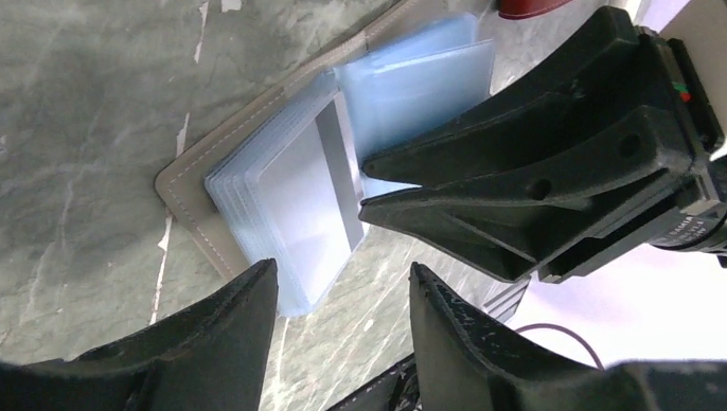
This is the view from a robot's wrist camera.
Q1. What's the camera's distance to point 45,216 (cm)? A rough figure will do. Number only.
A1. 13

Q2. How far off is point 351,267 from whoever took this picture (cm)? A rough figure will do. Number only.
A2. 27

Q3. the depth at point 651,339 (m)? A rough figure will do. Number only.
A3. 0.65

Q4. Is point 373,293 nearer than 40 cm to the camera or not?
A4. Yes.

